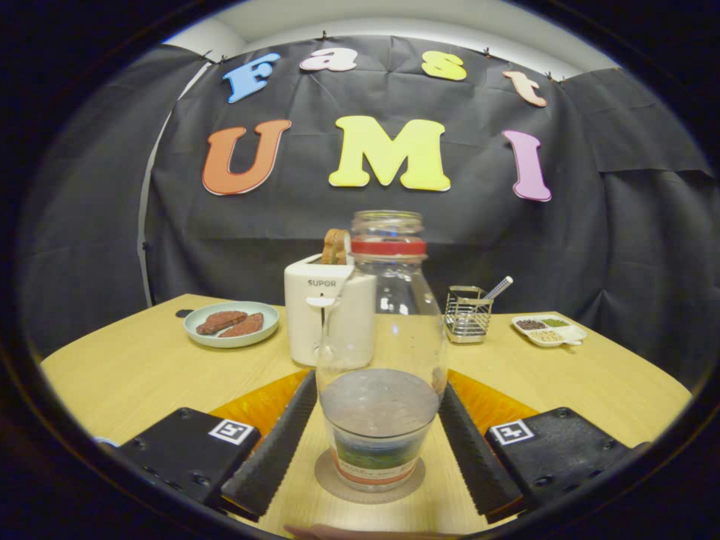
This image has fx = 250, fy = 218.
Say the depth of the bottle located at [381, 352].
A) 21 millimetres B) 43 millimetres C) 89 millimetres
C) 89 millimetres

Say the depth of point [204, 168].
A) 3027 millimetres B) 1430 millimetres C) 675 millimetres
C) 675 millimetres

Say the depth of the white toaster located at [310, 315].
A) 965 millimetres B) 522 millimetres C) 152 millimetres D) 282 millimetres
D) 282 millimetres

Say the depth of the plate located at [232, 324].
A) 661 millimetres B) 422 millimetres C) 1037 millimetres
B) 422 millimetres

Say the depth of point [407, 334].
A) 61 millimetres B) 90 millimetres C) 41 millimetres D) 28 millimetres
B) 90 millimetres

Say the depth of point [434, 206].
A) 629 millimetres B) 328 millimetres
A) 629 millimetres

